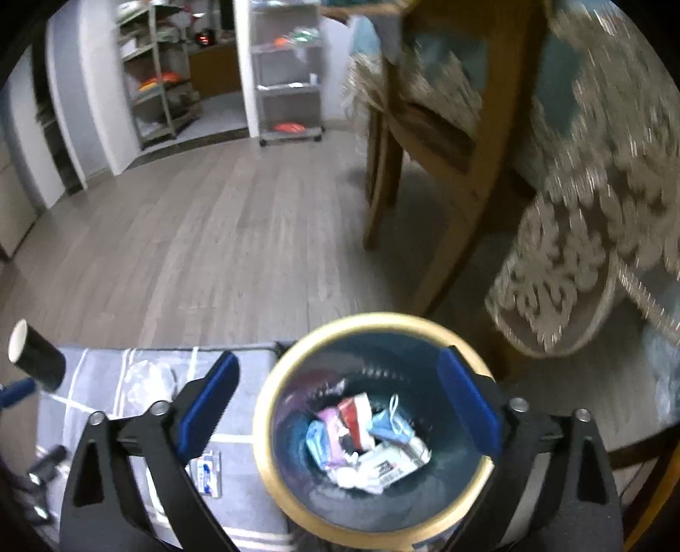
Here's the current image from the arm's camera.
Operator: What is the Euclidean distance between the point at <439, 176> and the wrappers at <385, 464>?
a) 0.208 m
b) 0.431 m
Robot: b
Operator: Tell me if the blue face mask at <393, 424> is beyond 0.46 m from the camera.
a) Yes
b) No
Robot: b
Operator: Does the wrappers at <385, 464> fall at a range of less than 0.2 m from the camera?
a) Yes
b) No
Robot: b
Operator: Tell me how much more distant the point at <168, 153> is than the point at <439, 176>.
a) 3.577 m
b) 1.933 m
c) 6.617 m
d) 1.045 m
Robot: d
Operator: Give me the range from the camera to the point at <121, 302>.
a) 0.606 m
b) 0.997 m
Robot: a
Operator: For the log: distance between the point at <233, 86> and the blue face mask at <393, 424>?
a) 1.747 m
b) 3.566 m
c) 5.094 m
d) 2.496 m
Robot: b
